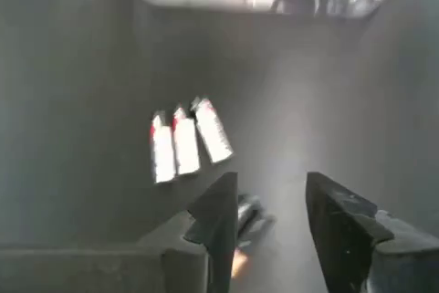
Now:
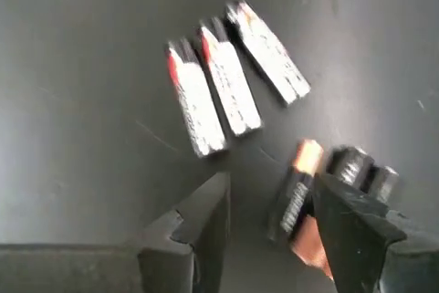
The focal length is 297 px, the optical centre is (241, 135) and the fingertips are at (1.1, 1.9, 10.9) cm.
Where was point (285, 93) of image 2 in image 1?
[215, 155]
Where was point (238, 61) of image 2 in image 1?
[194, 131]
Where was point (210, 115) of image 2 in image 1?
[168, 160]
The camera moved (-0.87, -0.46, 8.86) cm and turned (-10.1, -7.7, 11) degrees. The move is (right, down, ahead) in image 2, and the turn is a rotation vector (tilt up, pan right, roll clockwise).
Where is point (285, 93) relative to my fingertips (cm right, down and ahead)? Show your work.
Same point in image 1: (215, 155)
Lens distortion: small
Without the rotation = (215, 155) rotated by (10.1, 7.7, -11) degrees = (254, 104)
Shift in x = 254 - 285 = -31 px
Pixels from centre = 254 - 241 = 13 px
Depth = (focal length × move right - pixels from centre × move ahead) / shift = (297 × (-0.87) - 13 × 8.86) / (-31) = (-258.39 - 115.18) / (-31) = -373.57 / (-31) = 12.1 cm
Right of the camera = (x - centre x) × depth / focal length = (285 - 241) × 12.1 / 297 = 1.8 cm
Down from the camera = (y - centre y) × depth / focal length = (93 - 135) × 12.1 / 297 = -1.7 cm
From the fingertips = (right, down, depth) - fingertips = (1.8, -1.7, 12.1) - (1.1, 1.9, 10.9) = (0.7, -3.6, 1.2) cm
Is that point where the fingertips would close? no
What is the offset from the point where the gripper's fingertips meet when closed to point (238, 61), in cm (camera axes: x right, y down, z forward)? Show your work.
Same point in image 1: (194, 131)
Lens distortion: small
Without the rotation = (194, 131) rotated by (10.1, 7.7, -11) degrees = (229, 84)
Shift in y = 84 - 61 = 23 px
Pixels from centre = 84 - 135 = -51 px
Depth = (focal length × move down - pixels from centre × move ahead) / shift = (297 × (-0.46) - (-51) × 8.86) / 23 = (-136.62 - (-451.86)) / 23 = 315.24 / 23 = 13.7 cm
Right of the camera = (x - centre x) × depth / focal length = (238 - 241) × 13.7 / 297 = -0.1 cm
Down from the camera = (y - centre y) × depth / focal length = (61 - 135) × 13.7 / 297 = -3.4 cm
From the fingertips = (right, down, depth) - fingertips = (-0.1, -3.4, 13.7) - (1.1, 1.9, 10.9) = (-1.2, -5.3, 2.8) cm
Is that point where the fingertips would close? no
